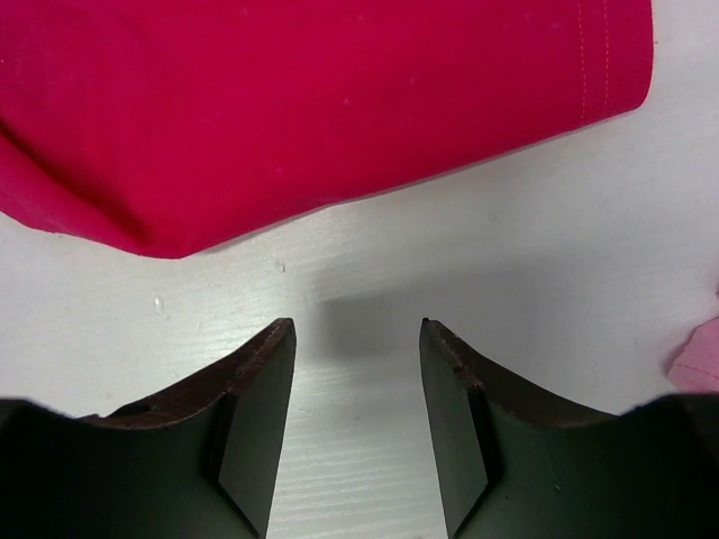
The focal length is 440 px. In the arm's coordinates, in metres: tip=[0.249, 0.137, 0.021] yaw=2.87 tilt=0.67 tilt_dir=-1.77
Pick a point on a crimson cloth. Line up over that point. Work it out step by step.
Crimson cloth: at (171, 128)
Going straight down, the gripper lands at: (360, 311)
Error right in the image ≈ -0.067 m
Error up in the image ≈ 0.069 m
Image right, in the arm's axes = (cos(yaw), sin(yaw)) = (cos(2.87), sin(2.87)) = (-0.963, 0.268)
Image up, in the arm's axes = (-sin(yaw), cos(yaw)) = (-0.268, -0.963)
Move = error right * image right + error up * image up = -0.067 * (-0.963, 0.268) + 0.069 * (-0.268, -0.963) = (0.046, -0.084) m
Target = tip + move = (0.249, 0.137) + (0.046, -0.084) = (0.295, 0.053) m
Distance to move = sqrt(0.046^2 + (-0.084)^2) = 0.096 m
Lined up before moving (within 0.02 m)? 0.096 >= 0.02, so no
